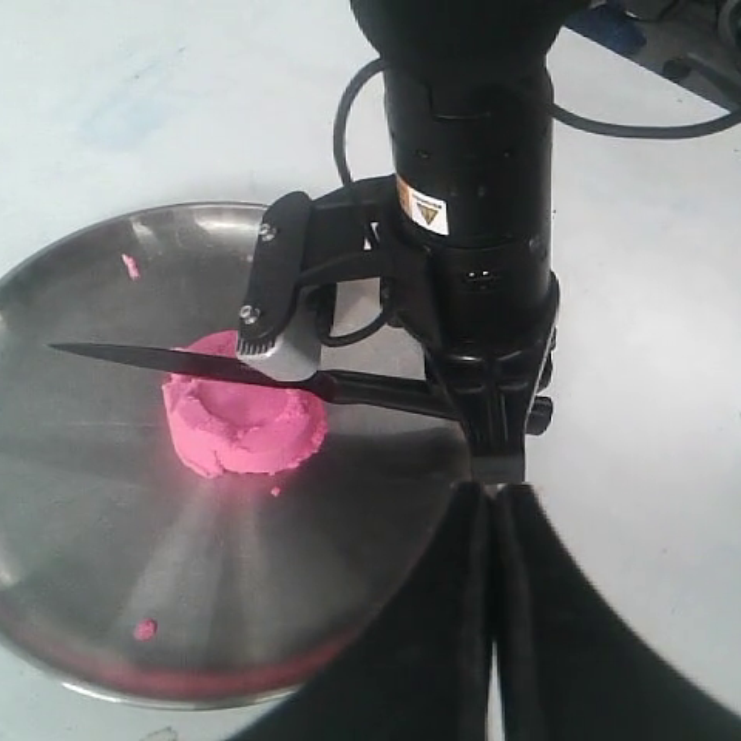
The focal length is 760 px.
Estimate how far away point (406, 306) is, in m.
0.271
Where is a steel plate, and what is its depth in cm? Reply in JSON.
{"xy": [84, 541], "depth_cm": 32.8}
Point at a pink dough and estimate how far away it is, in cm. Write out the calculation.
Location: (246, 422)
Edges: (170, 423), (322, 443)
Apparent size = √((322 − 170)² + (443 − 423)²) = 153 px
Real size ≈ 7.0 cm
Depth = focal length × real size ÷ apparent size = 760 × 7.0 ÷ 153 = 34.8 cm
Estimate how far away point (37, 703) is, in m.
0.291
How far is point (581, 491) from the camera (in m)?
0.411
